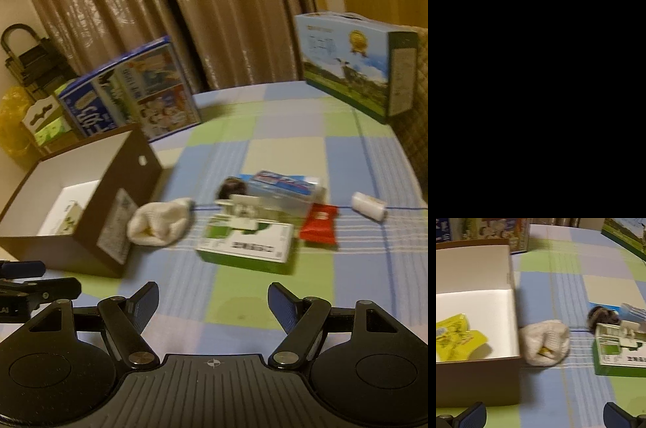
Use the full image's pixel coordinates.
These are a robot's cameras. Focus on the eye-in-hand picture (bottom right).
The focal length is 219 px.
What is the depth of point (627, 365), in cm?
32.4
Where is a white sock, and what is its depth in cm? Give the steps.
Pixel: (546, 342)
Opposite edges: (541, 321), (551, 366)
Apparent size = √((551 - 541)² + (366 - 321)²) = 46 px
True size ≈ 6.9 cm
Depth = focal length × true size / apparent size = 219 × 6.9 / 46 = 32.9 cm
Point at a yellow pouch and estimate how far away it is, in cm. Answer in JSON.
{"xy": [454, 336], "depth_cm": 31.9}
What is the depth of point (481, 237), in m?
0.426
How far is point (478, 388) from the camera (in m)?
0.237
